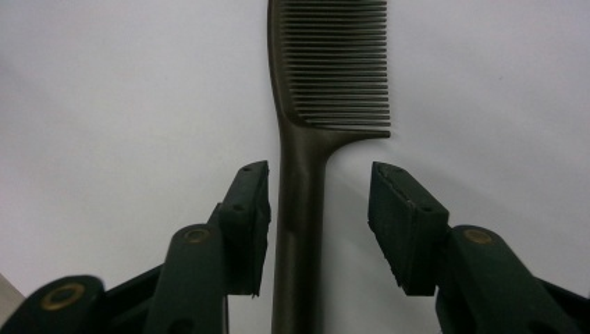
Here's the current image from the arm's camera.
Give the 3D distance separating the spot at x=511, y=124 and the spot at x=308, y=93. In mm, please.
around 84mm
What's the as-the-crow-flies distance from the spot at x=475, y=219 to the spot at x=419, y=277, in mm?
around 69mm
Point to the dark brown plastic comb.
x=306, y=167
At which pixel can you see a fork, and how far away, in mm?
There isn't a fork in this view.
